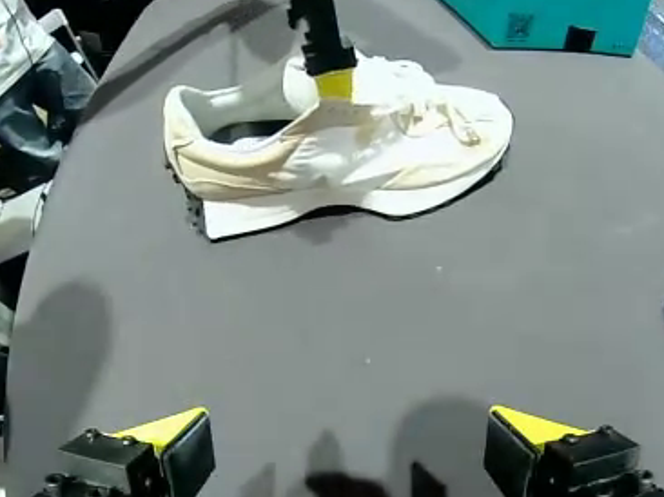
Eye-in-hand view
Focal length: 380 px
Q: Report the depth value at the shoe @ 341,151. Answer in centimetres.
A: 26.4 centimetres
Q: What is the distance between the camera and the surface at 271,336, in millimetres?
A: 266 millimetres
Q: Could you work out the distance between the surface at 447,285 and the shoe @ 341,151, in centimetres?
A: 12.3 centimetres
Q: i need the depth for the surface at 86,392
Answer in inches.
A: 9.9 inches
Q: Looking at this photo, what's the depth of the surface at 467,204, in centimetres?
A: 31.1 centimetres
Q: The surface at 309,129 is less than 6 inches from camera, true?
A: no
